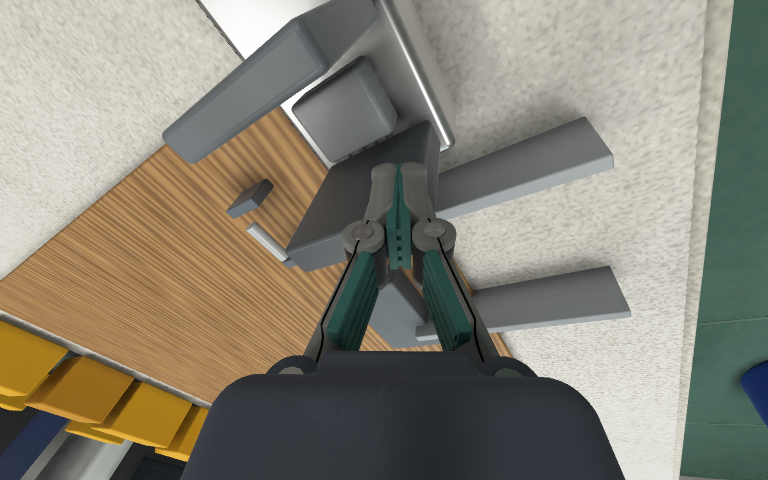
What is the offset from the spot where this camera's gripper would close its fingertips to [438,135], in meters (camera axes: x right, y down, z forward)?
(0.036, -0.066, 0.102)

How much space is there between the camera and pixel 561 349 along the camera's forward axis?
555 millimetres

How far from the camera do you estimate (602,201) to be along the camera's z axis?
0.330 metres

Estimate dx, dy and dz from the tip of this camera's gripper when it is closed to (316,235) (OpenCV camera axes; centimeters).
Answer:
(-5.0, 1.4, 5.3)

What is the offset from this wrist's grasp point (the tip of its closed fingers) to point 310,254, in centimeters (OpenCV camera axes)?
(-5.5, 2.7, 5.9)

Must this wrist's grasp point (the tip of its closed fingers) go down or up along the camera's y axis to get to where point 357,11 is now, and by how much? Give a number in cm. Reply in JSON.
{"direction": "up", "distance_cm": 10.1}

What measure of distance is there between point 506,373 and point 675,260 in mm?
451

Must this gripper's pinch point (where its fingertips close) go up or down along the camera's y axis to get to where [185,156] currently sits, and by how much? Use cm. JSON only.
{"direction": "up", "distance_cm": 2.6}

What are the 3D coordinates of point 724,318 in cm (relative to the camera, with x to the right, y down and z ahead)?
(175.8, 40.5, 154.3)

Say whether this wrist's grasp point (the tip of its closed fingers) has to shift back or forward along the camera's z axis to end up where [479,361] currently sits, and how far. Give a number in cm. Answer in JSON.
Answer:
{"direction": "back", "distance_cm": 5.9}

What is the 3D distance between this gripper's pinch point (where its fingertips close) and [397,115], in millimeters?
125

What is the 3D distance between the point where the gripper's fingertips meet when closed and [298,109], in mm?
126

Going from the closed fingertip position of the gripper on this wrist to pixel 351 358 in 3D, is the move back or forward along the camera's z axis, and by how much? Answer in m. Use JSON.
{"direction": "back", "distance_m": 0.072}

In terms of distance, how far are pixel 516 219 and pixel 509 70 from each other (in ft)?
0.563

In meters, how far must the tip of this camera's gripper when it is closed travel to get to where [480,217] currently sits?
0.265

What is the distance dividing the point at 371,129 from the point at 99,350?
4.554 ft

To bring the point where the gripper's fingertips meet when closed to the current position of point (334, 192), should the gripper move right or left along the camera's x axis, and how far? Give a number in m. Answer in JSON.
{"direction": "left", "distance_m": 0.044}

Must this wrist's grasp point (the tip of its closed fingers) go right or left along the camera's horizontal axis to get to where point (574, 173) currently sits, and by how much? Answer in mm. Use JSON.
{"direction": "right", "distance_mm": 146}

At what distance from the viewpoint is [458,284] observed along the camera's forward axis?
8.5 centimetres

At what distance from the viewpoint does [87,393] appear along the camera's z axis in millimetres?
1122
